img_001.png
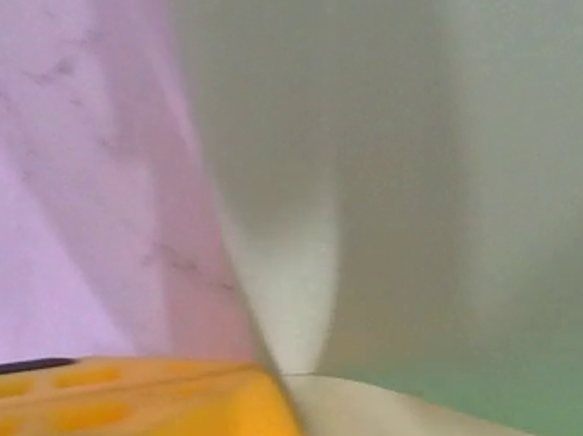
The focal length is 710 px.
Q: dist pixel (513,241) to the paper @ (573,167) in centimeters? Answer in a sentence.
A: From pixel (513,241) to the paper @ (573,167) it is 1.1cm.
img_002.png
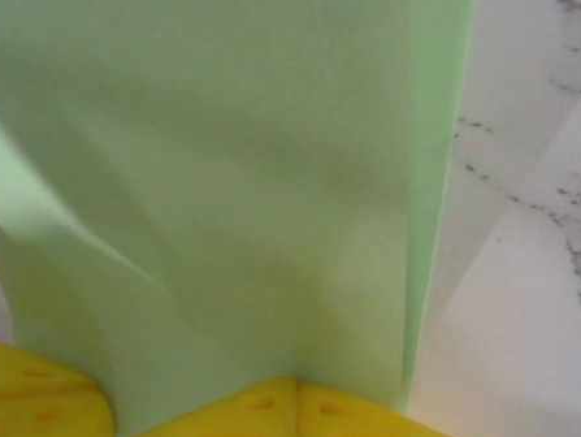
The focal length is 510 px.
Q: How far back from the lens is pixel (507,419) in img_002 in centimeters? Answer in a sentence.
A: In camera coordinates, pixel (507,419) in img_002 has a depth of 7.6cm.
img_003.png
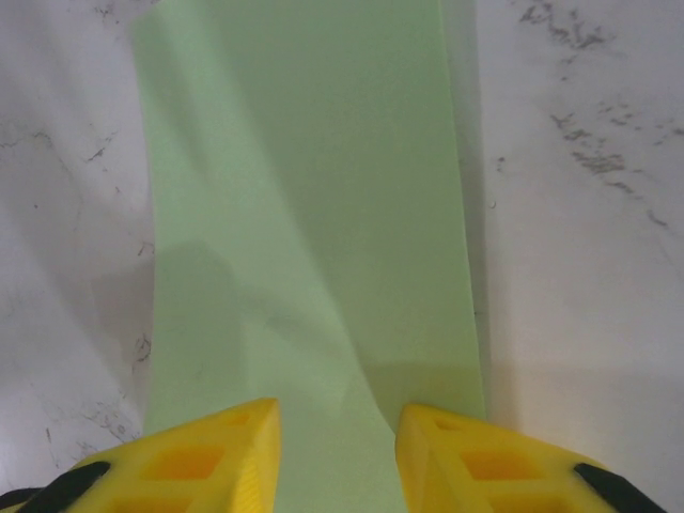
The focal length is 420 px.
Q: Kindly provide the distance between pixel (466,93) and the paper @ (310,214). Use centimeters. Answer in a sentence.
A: A string stretched from pixel (466,93) to the paper @ (310,214) would measure 4.2cm.
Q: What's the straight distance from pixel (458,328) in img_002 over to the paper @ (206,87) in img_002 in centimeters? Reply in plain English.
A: Straight-line distance, pixel (458,328) in img_002 to the paper @ (206,87) in img_002: 5.8cm.
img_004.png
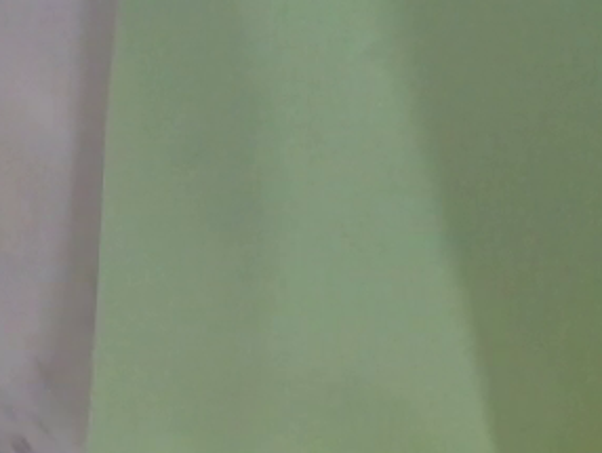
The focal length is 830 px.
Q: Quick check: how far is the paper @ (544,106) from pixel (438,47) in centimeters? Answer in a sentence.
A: The vector from the paper @ (544,106) to pixel (438,47) has a length of 1.5cm.
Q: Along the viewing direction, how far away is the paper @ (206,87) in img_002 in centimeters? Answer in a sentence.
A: The range from the camera to the paper @ (206,87) in img_002 is 8.9cm.
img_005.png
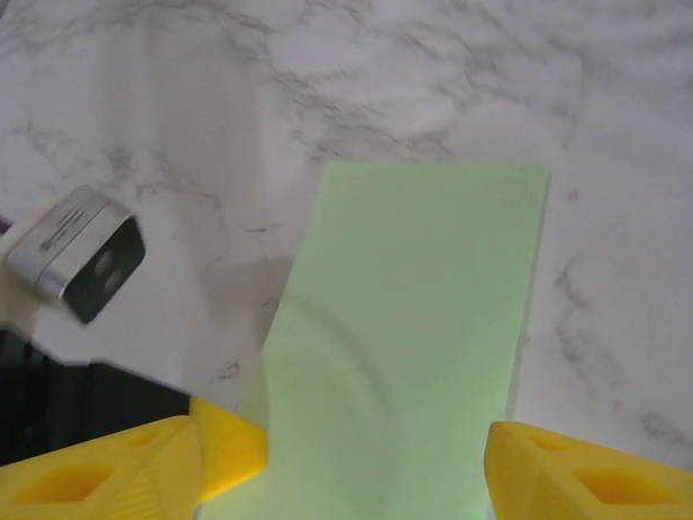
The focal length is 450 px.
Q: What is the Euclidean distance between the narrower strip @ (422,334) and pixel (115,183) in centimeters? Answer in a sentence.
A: The 3D distance between the narrower strip @ (422,334) and pixel (115,183) comes to 23.4cm.
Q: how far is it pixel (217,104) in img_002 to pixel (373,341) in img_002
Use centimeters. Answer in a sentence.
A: Pixel (217,104) in img_002 and pixel (373,341) in img_002 sit about 4.8cm from each other.
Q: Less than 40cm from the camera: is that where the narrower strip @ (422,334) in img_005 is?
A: yes
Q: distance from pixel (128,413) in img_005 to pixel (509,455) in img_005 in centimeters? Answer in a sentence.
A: As the crow flies, pixel (128,413) in img_005 to pixel (509,455) in img_005 is 11.7cm.
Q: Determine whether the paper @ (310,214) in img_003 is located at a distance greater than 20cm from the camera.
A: no
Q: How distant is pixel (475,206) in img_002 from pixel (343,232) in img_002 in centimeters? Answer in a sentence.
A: The actual distance between pixel (343,232) in img_002 and pixel (475,206) in img_002 is close to 2.1cm.
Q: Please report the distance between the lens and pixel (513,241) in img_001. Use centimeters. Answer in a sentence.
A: The depth at pixel (513,241) in img_001 is 8.0cm.
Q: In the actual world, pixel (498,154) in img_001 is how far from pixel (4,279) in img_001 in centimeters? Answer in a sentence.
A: As the crow flies, pixel (498,154) in img_001 to pixel (4,279) in img_001 is 13.2cm.
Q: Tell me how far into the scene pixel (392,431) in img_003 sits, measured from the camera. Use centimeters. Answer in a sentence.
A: Pixel (392,431) in img_003 sits 9.5cm from the camera.
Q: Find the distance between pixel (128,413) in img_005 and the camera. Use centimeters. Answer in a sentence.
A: The camera sees pixel (128,413) in img_005 at a depth of 14.1cm.
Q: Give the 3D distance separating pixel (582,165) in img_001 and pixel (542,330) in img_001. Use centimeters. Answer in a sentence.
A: The Euclidean distance from pixel (582,165) in img_001 to pixel (542,330) in img_001 measures 1.9cm.
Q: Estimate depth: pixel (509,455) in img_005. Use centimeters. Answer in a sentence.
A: By my estimate, pixel (509,455) in img_005 is 8.0cm from the camera.
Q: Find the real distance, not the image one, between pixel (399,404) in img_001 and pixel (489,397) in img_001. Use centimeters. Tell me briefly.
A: Straight-line distance, pixel (399,404) in img_001 to pixel (489,397) in img_001: 1.5cm.
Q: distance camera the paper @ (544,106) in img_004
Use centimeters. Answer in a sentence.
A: The image puts the paper @ (544,106) in img_004 at a depth of 8.6cm.
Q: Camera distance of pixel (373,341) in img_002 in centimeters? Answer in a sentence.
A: The range from the camera to pixel (373,341) in img_002 is 8.4cm.
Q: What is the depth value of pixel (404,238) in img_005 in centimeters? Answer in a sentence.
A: From the lens, pixel (404,238) in img_005 is about 19.2cm away.
